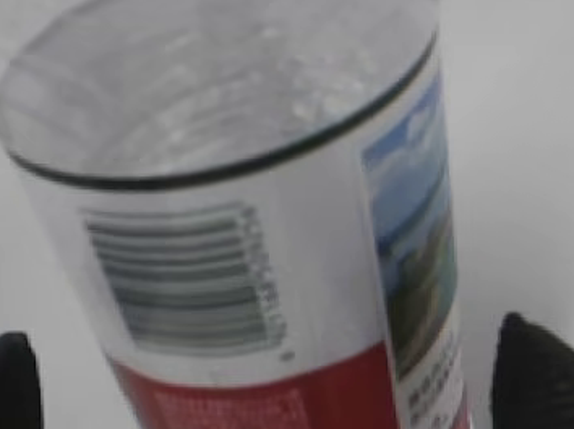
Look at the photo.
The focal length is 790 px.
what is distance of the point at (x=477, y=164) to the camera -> Around 0.283 m.
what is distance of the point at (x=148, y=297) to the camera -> Around 0.103 m.
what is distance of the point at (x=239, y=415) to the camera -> Around 0.116 m.
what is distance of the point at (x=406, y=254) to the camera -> Around 0.111 m.
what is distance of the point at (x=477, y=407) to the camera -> Around 0.205 m.
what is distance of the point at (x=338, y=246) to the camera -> Around 0.101 m.
